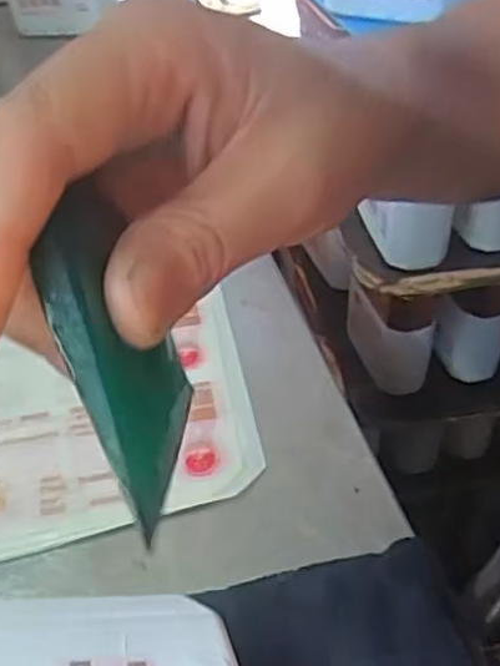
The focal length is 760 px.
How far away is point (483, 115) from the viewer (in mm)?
293

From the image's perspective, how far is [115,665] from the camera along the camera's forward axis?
145 millimetres

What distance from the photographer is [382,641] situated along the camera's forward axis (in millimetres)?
198

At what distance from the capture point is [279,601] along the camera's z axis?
205mm

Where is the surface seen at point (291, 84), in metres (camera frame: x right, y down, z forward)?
(0.009, -0.055, 0.167)

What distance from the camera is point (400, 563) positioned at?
0.706 ft

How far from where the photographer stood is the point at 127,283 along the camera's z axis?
13.3 cm

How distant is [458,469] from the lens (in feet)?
3.314

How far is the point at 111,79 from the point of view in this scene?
136 millimetres

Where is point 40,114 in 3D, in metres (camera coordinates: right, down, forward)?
(-0.036, -0.037, 0.127)

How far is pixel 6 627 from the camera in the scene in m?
0.141

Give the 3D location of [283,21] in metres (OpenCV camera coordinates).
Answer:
(0.048, -0.464, 1.130)
